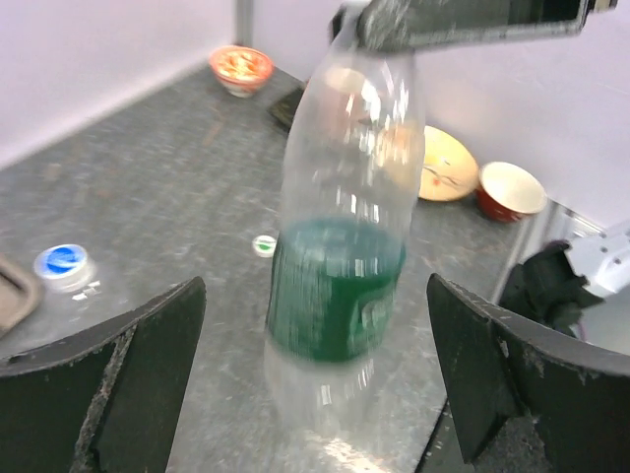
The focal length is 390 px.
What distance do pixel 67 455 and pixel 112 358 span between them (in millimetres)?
19

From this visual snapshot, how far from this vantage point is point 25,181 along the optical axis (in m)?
0.562

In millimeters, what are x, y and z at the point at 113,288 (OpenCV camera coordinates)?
(-267, 65, 494)

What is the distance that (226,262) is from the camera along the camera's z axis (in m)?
0.545

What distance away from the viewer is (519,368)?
83 mm

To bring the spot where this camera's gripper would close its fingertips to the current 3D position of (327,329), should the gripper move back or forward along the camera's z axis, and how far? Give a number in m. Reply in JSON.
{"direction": "forward", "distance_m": 0.019}

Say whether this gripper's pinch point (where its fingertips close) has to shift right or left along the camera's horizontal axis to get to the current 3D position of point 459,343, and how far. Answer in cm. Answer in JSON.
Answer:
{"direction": "right", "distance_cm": 4.4}

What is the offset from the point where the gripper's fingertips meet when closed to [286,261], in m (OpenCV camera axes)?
(-0.013, -0.008, 0.015)

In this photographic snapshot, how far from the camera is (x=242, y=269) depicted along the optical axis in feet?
1.783

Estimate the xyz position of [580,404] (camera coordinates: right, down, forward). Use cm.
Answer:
(4.4, 2.8, 6.4)

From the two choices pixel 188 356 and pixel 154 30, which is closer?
pixel 188 356

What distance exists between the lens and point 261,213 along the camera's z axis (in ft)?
1.994

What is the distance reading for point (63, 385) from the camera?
0.218 feet

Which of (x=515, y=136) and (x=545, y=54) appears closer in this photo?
(x=545, y=54)

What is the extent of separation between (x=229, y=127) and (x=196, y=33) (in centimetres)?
24.8

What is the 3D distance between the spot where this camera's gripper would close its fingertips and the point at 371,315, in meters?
0.036

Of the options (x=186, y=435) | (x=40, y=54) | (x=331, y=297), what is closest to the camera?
(x=331, y=297)

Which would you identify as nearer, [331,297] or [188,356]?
[188,356]

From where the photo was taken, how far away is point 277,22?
838 millimetres

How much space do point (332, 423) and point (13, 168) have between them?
585 mm

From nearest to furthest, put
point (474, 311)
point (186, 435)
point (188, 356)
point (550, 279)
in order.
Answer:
point (474, 311) < point (188, 356) < point (186, 435) < point (550, 279)

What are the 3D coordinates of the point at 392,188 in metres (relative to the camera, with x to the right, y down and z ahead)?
(0.028, -0.020, 0.154)

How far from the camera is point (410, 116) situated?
0.150m

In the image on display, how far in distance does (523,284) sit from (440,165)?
0.277 meters

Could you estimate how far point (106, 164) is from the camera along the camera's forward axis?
609 mm

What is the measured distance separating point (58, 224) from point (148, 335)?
1.771ft

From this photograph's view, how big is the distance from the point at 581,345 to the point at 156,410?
0.354ft
